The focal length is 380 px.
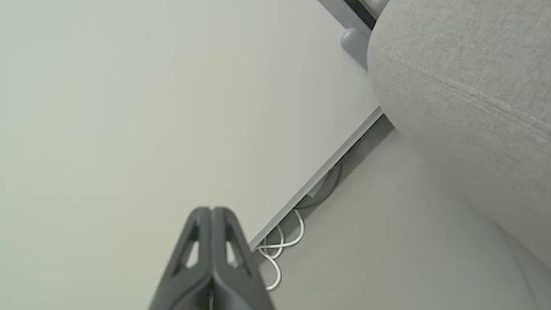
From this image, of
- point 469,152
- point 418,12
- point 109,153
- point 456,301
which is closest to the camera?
point 469,152

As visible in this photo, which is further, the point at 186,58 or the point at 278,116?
the point at 278,116

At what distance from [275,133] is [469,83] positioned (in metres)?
0.502

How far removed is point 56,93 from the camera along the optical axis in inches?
24.93

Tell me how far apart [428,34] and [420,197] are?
1.371 feet

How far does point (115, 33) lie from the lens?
628 millimetres

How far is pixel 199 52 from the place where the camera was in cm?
67.9

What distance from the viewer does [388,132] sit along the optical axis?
87.2 centimetres

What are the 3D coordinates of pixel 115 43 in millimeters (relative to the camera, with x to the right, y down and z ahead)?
(-274, -191, 634)

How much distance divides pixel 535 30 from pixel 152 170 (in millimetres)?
633

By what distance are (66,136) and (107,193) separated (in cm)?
13.8

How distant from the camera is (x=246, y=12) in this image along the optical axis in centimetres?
67.7

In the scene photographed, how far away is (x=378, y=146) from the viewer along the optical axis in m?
0.868

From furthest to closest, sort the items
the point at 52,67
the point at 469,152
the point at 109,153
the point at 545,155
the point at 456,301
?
the point at 109,153, the point at 52,67, the point at 456,301, the point at 469,152, the point at 545,155

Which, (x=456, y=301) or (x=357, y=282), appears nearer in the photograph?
(x=456, y=301)

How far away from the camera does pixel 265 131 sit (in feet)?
2.523

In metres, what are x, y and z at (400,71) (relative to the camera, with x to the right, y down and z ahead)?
(0.114, -0.077, 0.384)

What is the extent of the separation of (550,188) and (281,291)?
65.2 cm

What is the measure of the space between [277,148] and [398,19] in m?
0.416

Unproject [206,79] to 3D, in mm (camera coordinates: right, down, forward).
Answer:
(-127, -137, 700)

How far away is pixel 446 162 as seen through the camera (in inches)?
14.63

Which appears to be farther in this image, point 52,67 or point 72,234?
point 72,234

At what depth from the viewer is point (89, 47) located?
2.044 feet
